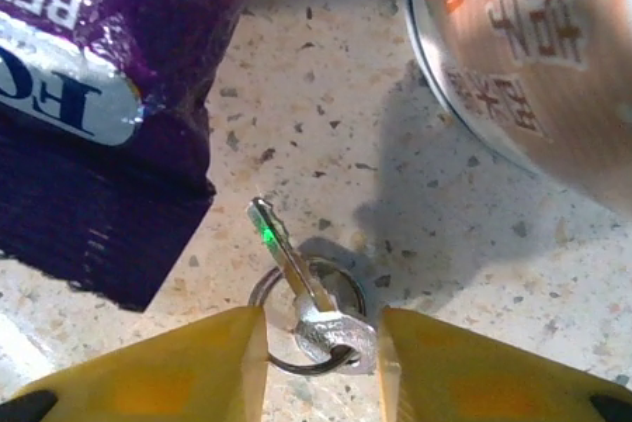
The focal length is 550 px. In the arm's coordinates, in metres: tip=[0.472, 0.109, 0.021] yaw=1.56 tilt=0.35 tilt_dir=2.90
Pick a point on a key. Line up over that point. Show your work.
Key: at (333, 335)
Going straight down, the gripper lands at: (319, 336)
Gap right in the picture ≈ 0.003 m
Gap up in the picture ≈ 0.001 m
Picture right, in the arm's axes = (cos(yaw), sin(yaw)) = (cos(1.56), sin(1.56)) = (0.011, 1.000)
Picture up, in the arm's axes = (-sin(yaw), cos(yaw)) = (-1.000, 0.011)
Move = gap right × picture right + gap up × picture up = 0.003 × (0.011, 1.000) + 0.001 × (-1.000, 0.011) = (-0.001, 0.003) m
New position = tip + move = (0.472, 0.109) + (-0.001, 0.003) = (0.471, 0.112) m
Length of the move = √((-0.001)² + 0.003²) = 0.003 m
Lined up before moving (within 0.02 m)? 0.003 < 0.02, so yes
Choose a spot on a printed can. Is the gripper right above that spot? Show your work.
Printed can: at (537, 10)
Going straight down, the gripper lands at: (319, 336)
Gap right in the picture ≈ 0.016 m
Gap up in the picture ≈ 0.050 m
Picture right, in the arm's axes = (cos(yaw), sin(yaw)) = (cos(1.56), sin(1.56)) = (0.011, 1.000)
Picture up, in the arm's axes = (-sin(yaw), cos(yaw)) = (-1.000, 0.011)
Move = gap right × picture right + gap up × picture up = 0.016 × (0.011, 1.000) + 0.050 × (-1.000, 0.011) = (-0.050, 0.017) m
New position = tip + move = (0.472, 0.109) + (-0.050, 0.017) = (0.422, 0.126) m
Length of the move = √((-0.050)² + 0.017²) = 0.053 m
Lined up (within 0.02 m)? 0.053 ≥ 0.02, so no
